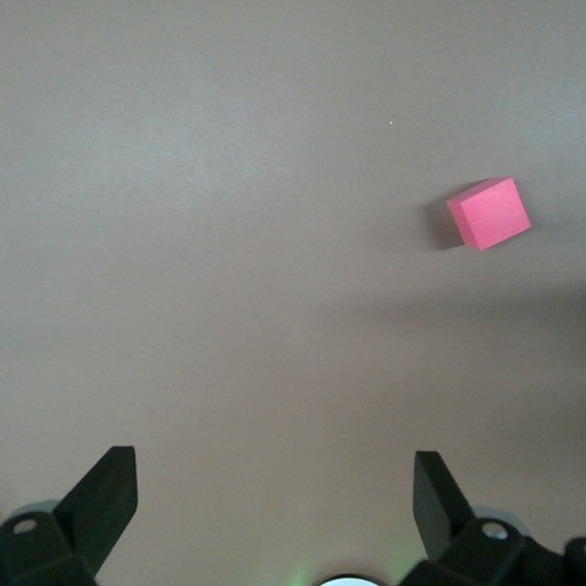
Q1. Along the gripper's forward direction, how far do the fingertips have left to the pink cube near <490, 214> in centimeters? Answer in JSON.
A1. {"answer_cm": 35.6}

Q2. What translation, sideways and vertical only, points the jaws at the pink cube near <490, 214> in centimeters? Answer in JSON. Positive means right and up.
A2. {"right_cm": 20.9, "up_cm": 12.2}

